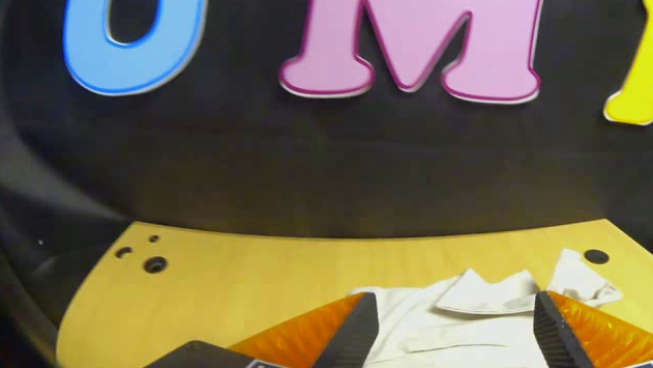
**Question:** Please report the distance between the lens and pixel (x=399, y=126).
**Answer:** Somewhere near 17.4 in.

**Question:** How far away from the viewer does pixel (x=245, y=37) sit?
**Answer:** Depth: 14.9 in.

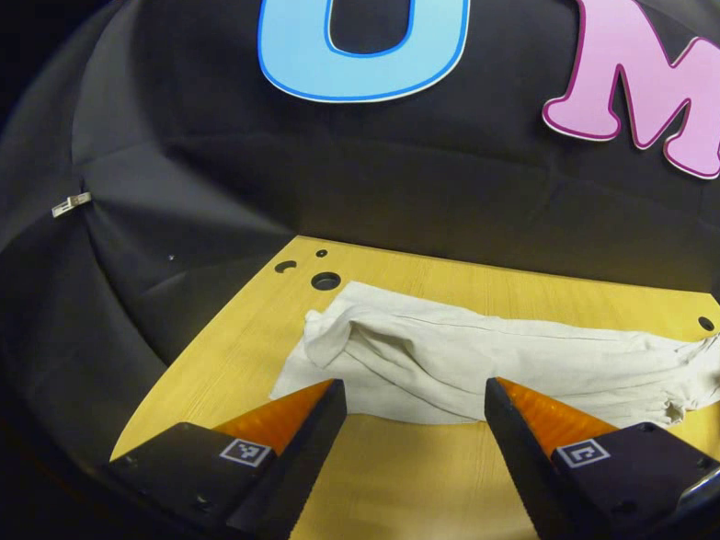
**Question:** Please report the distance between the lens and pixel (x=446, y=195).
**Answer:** Somewhere near 17.1 in.

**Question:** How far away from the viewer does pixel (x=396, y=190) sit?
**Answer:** Depth: 18.1 in.

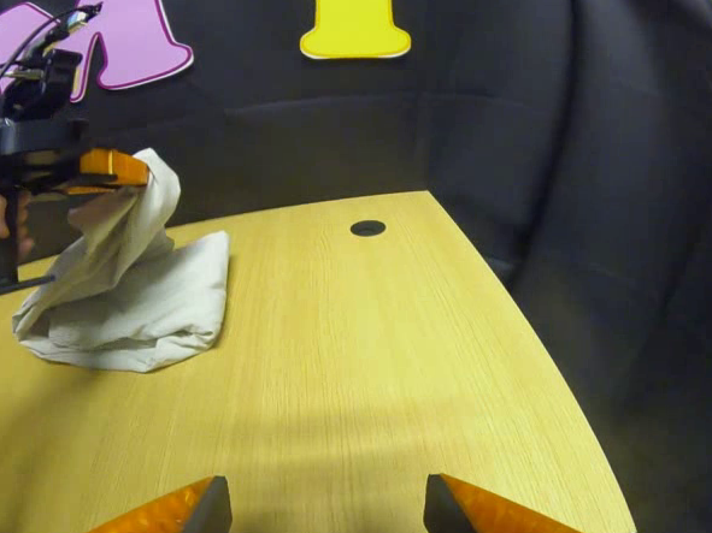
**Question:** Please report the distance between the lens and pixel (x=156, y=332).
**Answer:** Somewhere near 15.1 in.

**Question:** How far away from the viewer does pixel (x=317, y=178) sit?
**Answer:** Depth: 26.6 in.

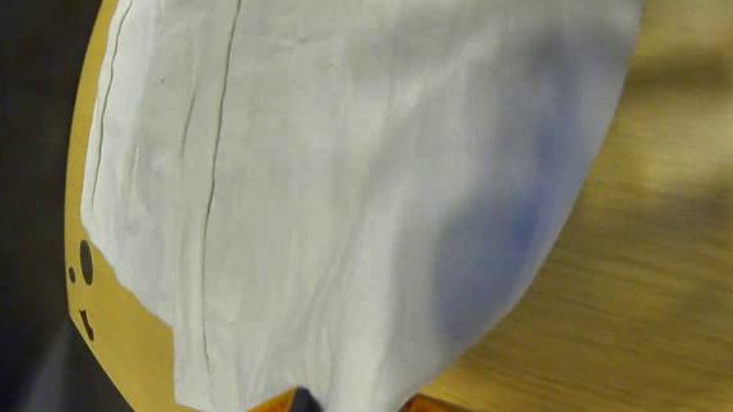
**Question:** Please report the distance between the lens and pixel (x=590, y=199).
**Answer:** Somewhere near 3.8 in.

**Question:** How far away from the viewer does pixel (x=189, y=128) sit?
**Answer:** Depth: 8.3 in.

